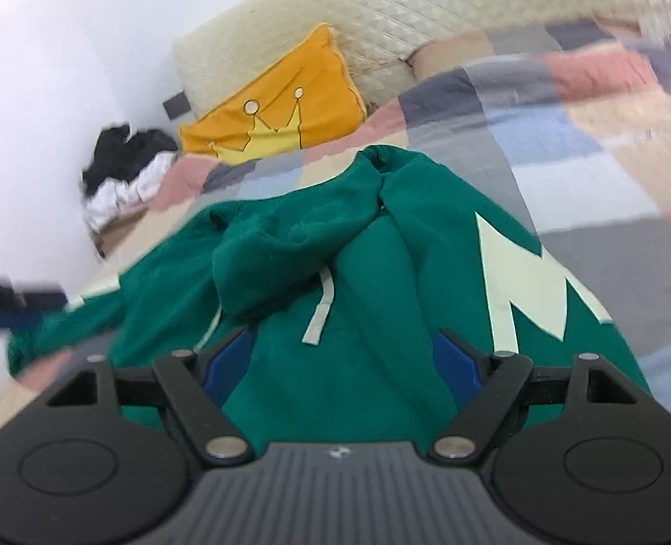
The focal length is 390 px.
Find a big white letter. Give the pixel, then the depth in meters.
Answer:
(520, 285), 0.278 meters

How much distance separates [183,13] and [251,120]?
1.960 ft

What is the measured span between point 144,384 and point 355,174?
1.576 feet

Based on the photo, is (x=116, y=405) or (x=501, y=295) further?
(x=501, y=295)

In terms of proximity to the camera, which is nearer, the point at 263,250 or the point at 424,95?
the point at 263,250

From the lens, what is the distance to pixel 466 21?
85.3 centimetres

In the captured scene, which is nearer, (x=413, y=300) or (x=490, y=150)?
(x=413, y=300)

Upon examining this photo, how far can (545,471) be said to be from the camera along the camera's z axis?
0.049 metres

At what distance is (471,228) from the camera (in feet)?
1.118

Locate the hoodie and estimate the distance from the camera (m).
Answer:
[389,285], 0.301 m

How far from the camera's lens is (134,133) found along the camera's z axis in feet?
4.799

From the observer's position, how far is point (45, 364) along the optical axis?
1.764 ft

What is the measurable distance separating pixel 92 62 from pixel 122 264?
116.2cm

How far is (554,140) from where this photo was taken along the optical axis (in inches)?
20.71

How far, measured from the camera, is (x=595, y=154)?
0.455 meters

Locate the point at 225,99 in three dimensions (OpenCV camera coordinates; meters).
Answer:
(-0.347, -0.532, 1.088)

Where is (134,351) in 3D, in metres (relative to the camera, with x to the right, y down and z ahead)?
(-0.233, 0.095, 0.402)

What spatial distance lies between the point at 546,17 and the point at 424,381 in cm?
106.3

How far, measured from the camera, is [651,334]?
21.9 centimetres
